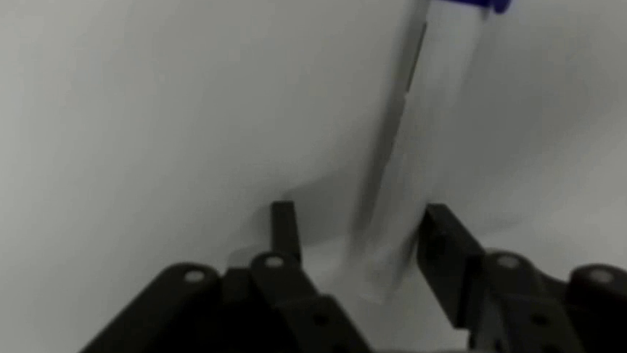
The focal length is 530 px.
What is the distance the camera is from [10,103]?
0.479 ft

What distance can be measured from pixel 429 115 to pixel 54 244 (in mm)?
123

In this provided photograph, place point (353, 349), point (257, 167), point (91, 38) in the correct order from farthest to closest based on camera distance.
1. point (257, 167)
2. point (91, 38)
3. point (353, 349)

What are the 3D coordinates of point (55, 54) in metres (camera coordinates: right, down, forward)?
(-0.072, -0.034, 0.143)

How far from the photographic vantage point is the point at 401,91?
6.32 inches

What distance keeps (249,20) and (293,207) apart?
0.182 ft

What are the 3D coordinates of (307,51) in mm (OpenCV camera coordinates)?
(-2, -36, 152)

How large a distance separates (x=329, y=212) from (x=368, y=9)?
0.209 ft

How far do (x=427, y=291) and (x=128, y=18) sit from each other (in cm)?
13.2

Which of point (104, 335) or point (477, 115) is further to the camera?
point (477, 115)

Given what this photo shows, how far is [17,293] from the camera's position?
17.0 cm

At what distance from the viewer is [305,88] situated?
0.513 feet

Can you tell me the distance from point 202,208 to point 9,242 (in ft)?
0.21

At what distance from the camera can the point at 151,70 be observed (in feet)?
0.49

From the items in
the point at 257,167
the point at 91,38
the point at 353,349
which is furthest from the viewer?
the point at 257,167

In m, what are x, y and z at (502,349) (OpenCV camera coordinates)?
(0.034, 0.031, 0.100)

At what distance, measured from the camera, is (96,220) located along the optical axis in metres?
0.16

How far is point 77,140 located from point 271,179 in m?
0.06

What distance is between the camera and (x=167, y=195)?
0.16 meters

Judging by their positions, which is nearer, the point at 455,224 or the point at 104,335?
the point at 104,335

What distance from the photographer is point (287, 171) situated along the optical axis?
166 mm

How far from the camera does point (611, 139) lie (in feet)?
0.58
